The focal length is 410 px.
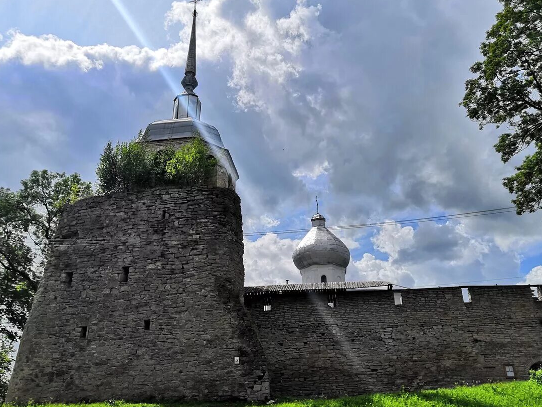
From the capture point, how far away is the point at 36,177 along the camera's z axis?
20.1 meters

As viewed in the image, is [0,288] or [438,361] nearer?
[438,361]

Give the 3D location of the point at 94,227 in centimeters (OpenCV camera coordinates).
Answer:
(-578, 80, 1340)

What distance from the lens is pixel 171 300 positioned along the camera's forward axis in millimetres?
11775

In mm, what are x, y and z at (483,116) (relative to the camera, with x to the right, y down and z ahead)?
(7317, -2996, 14037)

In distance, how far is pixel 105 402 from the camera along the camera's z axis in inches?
417

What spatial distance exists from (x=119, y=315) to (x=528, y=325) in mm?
13640

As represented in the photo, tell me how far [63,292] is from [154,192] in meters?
4.12

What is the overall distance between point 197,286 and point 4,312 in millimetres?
13952

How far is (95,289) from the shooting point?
12423 millimetres

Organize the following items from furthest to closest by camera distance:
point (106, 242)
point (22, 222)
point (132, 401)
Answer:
1. point (22, 222)
2. point (106, 242)
3. point (132, 401)

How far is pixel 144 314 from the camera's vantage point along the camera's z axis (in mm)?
11757

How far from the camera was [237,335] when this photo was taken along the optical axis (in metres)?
11.1

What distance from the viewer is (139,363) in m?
11.2

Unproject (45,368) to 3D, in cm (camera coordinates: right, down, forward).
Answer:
(-640, 469, 1152)

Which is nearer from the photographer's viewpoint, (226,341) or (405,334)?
(226,341)

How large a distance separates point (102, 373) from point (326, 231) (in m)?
19.3

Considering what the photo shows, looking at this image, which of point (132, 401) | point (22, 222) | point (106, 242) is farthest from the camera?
point (22, 222)

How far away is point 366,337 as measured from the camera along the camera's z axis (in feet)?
45.2

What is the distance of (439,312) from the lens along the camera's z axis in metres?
14.2

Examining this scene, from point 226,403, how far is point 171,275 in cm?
396

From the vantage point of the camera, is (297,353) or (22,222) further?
(22,222)

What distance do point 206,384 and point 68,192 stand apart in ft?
45.0
